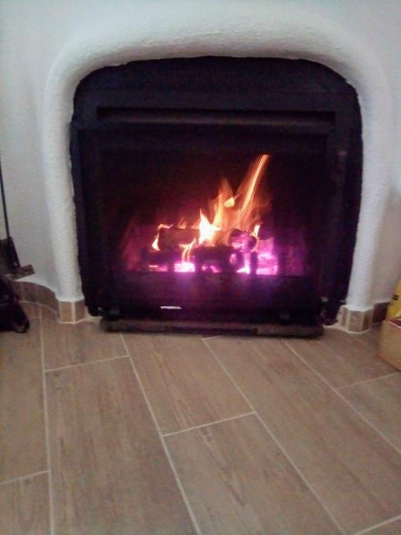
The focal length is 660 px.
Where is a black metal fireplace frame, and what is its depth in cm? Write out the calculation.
Location: (218, 110)
Edges: (70, 138), (360, 143)
Apparent span = √((360 - 70)² + (143 - 138)²) = 290 px
Physical span ≈ 70.2 cm
Depth = focal length · physical span / apparent span = 660 · 70.2 / 290 = 159.8 cm
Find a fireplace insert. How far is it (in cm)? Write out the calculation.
Location: (215, 192)
Edges: (75, 185), (358, 202)
Apparent span = √((358 - 75)² + (202 - 185)²) = 284 px
Physical span ≈ 73.9 cm
Depth = focal length · physical span / apparent span = 660 · 73.9 / 284 = 171.7 cm
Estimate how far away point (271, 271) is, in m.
1.82
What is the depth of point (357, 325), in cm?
180.6
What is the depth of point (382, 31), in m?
1.55
